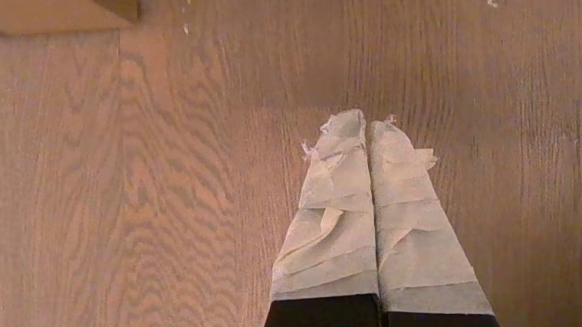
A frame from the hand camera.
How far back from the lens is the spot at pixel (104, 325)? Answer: 0.641 meters
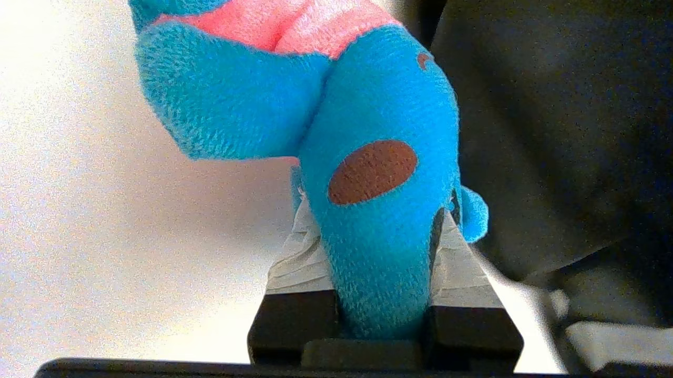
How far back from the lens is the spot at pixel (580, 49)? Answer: 0.244 meters
